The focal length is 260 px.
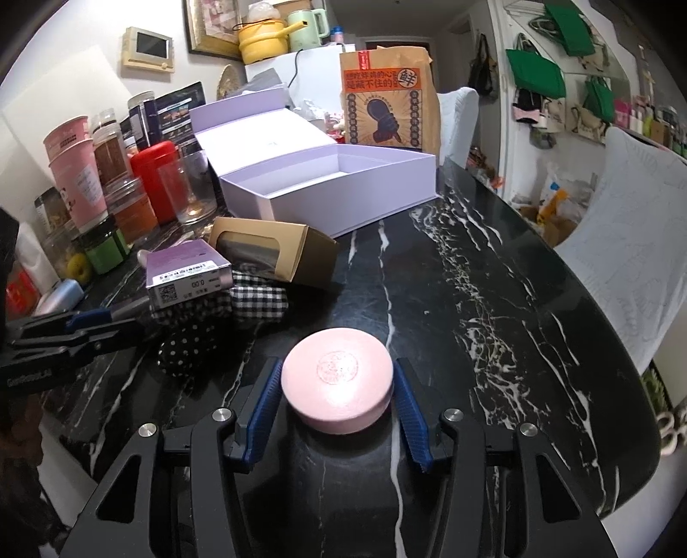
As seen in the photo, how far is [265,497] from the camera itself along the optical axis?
0.284ft

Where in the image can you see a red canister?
(157, 180)

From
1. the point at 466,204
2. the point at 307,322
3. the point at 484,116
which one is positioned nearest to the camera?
the point at 307,322

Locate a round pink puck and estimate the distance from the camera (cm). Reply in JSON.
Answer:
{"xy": [337, 378], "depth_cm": 10.5}

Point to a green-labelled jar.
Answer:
(107, 251)

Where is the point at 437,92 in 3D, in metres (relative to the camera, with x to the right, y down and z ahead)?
(1.406, -2.839, 2.751)

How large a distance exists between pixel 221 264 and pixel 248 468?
107 mm

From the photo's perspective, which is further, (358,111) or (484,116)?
(484,116)

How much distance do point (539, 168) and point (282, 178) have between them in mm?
2145

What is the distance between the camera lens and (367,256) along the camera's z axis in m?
0.223

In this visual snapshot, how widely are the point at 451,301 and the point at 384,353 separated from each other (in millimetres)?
81

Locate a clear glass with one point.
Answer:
(189, 189)

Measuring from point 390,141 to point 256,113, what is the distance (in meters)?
0.324

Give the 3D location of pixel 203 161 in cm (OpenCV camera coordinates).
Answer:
(-20.8, -20.3, 33.2)

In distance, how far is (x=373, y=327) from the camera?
0.521ft

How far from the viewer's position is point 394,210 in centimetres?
28.2

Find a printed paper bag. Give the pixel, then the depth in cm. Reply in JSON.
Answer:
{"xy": [387, 103], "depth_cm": 34.8}

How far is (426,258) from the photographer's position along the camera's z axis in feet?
0.684

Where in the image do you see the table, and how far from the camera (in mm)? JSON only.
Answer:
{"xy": [494, 275], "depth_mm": 181}

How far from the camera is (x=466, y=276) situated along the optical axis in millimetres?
185

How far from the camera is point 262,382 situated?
95mm

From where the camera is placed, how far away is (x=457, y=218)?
0.864 feet

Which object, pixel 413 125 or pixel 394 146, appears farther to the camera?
pixel 394 146
